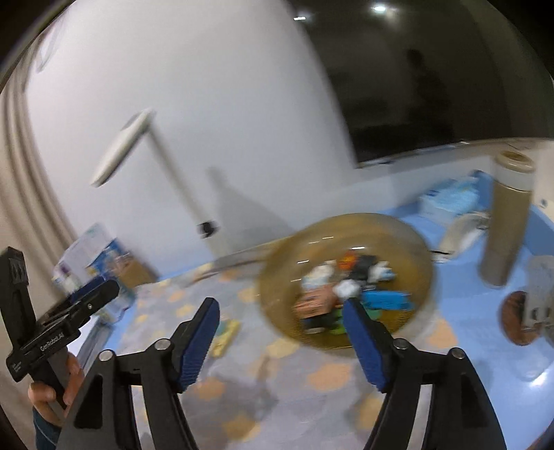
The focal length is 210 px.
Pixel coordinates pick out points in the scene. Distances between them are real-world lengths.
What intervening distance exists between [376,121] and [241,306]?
421 millimetres

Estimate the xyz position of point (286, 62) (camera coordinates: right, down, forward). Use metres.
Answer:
(0.015, -0.363, 0.310)

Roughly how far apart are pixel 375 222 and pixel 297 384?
11.60 inches

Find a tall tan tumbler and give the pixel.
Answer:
[506, 222]

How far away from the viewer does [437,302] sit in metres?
0.246

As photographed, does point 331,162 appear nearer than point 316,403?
No

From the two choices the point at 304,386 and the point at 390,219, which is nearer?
the point at 304,386

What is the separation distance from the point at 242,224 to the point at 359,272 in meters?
0.319

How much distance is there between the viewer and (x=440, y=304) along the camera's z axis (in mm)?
241

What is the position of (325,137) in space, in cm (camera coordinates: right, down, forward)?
(9.9, -22.4, 40.2)

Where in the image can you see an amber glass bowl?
[284,277]

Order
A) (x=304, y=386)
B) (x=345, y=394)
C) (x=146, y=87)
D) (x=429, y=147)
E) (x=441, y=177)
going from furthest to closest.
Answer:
(x=441, y=177) > (x=146, y=87) > (x=429, y=147) > (x=304, y=386) > (x=345, y=394)

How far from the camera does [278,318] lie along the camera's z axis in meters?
0.289

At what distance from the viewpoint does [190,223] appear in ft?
1.788

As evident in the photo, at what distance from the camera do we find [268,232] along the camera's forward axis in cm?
54.6

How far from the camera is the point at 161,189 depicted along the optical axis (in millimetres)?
491

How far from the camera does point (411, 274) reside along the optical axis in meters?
0.287

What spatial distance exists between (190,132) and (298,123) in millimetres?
242

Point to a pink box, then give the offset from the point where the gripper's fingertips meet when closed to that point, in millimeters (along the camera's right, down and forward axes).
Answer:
[313,305], offset (46, 46, 152)

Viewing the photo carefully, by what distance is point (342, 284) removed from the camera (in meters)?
0.324
